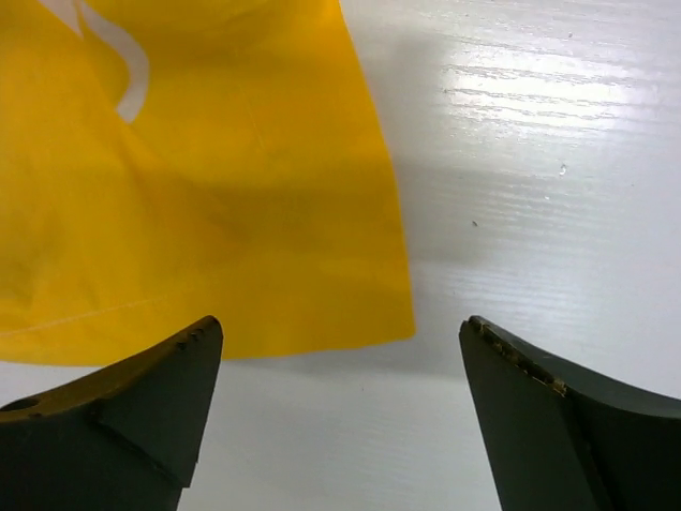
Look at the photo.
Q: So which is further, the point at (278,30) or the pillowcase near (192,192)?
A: The pillowcase near (192,192).
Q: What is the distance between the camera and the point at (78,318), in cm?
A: 20.5 cm.
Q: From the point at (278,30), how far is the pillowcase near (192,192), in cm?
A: 7.1 cm.
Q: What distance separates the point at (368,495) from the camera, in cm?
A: 22.6 cm.
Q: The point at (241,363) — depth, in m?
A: 0.204 m.
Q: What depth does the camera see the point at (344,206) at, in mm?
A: 170 mm.
